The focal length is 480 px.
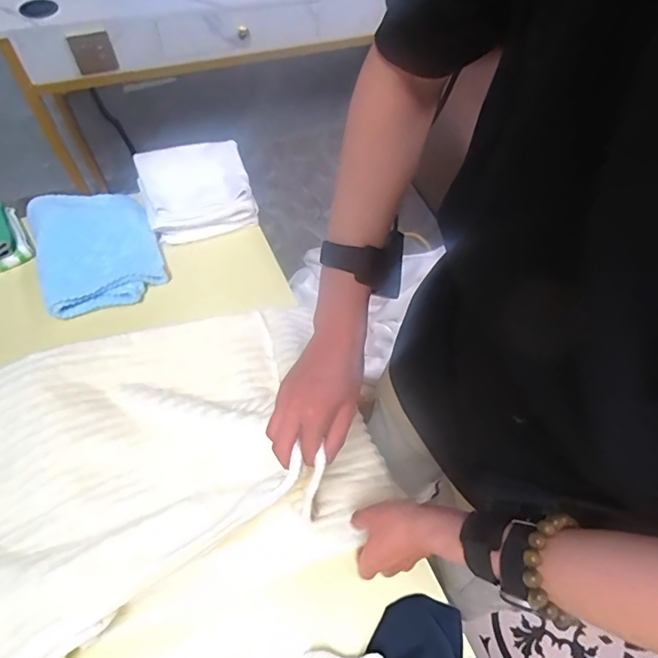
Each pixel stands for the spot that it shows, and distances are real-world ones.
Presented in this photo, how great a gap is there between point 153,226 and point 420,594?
660 mm

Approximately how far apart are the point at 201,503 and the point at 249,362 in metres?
0.21

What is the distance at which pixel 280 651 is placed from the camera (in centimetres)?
50.5

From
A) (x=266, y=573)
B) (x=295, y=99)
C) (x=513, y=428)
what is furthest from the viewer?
(x=295, y=99)

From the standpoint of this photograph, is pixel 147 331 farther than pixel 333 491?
Yes

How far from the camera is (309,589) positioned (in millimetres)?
541

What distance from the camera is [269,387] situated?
64.2 cm

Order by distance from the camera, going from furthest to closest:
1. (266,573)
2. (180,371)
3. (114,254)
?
1. (114,254)
2. (180,371)
3. (266,573)

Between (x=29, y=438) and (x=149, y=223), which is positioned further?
(x=149, y=223)

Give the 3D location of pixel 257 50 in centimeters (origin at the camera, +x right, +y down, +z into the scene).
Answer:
(-17.4, -68.4, 119.6)

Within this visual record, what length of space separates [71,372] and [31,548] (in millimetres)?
206

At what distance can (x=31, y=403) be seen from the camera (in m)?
0.58

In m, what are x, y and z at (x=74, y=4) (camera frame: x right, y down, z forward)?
(-0.577, -0.737, 1.128)

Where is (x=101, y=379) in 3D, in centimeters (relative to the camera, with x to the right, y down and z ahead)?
(-29.3, 6.6, 62.7)

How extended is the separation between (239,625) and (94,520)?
19.4cm

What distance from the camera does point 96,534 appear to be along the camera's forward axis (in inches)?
19.74

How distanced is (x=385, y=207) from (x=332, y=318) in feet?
0.39

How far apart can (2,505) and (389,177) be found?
0.55 metres

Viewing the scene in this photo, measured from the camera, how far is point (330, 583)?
1.787 feet

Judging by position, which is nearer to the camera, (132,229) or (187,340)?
(187,340)

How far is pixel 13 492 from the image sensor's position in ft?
1.79

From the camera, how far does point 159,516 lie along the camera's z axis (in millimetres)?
503

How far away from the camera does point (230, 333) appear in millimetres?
685
